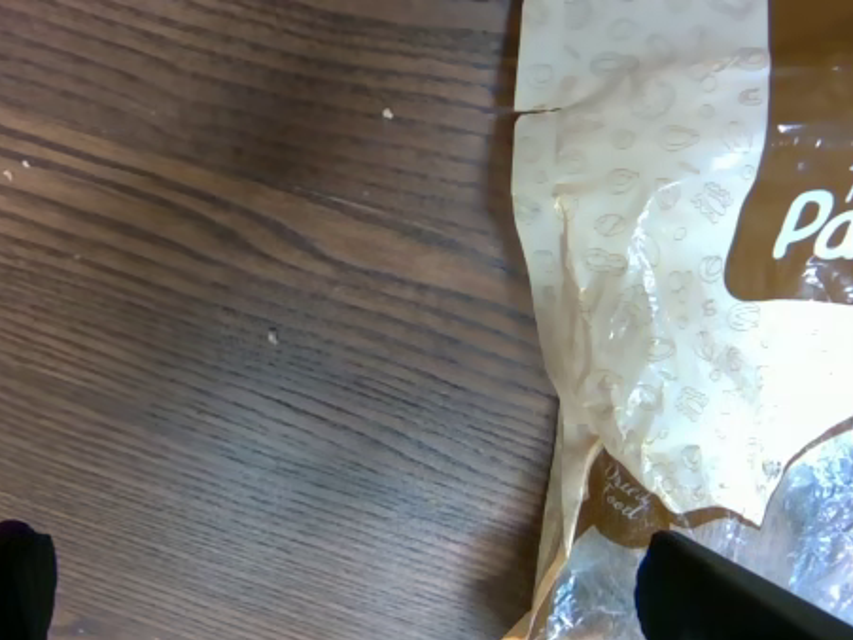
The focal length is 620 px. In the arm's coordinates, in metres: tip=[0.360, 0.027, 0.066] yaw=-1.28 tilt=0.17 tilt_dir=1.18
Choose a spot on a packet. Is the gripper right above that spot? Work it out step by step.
Packet: at (729, 180)
Where the gripper would land: (372, 374)
Offset right in the image ≈ 0.067 m
Offset up in the image ≈ 0.055 m
Image right, in the arm's axes = (cos(yaw), sin(yaw)) = (cos(-1.28), sin(-1.28)) = (0.287, -0.958)
Image up, in the arm's axes = (-sin(yaw), cos(yaw)) = (0.958, 0.287)
Move = offset right × image right + offset up × image up = 0.067 × (0.287, -0.958) + 0.055 × (0.958, 0.287) = (0.072, -0.048) m
Target = tip + move = (0.360, 0.027) + (0.072, -0.048) = (0.432, -0.021) m
Distance to move = √(0.072² + (-0.048)²) = 0.087 m
Lined up (within 0.02 m)? 0.087 ≥ 0.02, so no
